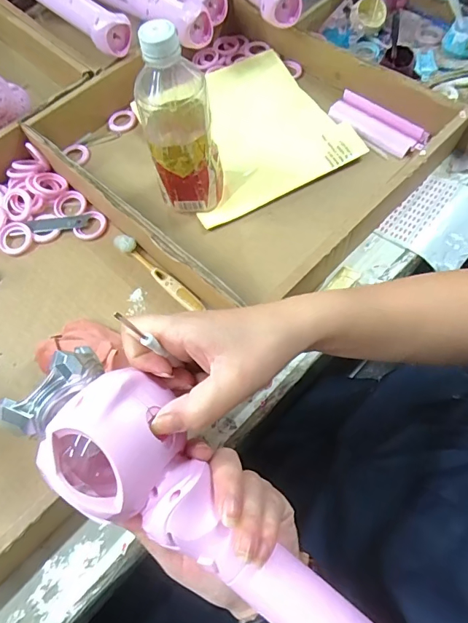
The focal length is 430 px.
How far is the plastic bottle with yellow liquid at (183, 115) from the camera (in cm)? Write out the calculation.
Edges: (157, 18), (192, 212)
True size ≈ 19.1 cm
Apparent size = sqrt((192 - 157)^2 + (212 - 18)^2) = 197 px
Depth = focal length * true size / apparent size = 430 * 19.1 / 197 = 41.7 cm
